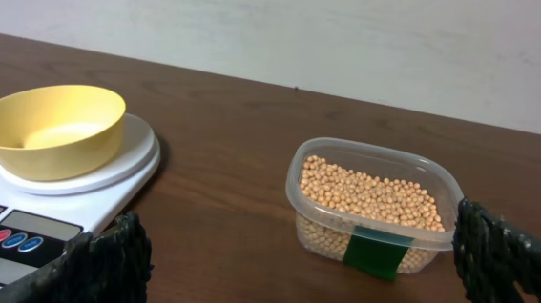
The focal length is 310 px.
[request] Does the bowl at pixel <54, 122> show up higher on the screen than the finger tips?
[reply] Yes
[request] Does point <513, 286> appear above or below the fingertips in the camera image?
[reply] Below
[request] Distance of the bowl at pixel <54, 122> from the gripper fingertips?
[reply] 34.6 centimetres
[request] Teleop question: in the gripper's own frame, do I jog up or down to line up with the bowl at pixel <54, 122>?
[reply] Down
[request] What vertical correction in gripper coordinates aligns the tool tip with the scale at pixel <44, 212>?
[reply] Down by 10.4 centimetres
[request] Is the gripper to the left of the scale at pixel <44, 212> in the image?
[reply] No
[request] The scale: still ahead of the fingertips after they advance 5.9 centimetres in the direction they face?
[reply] Yes
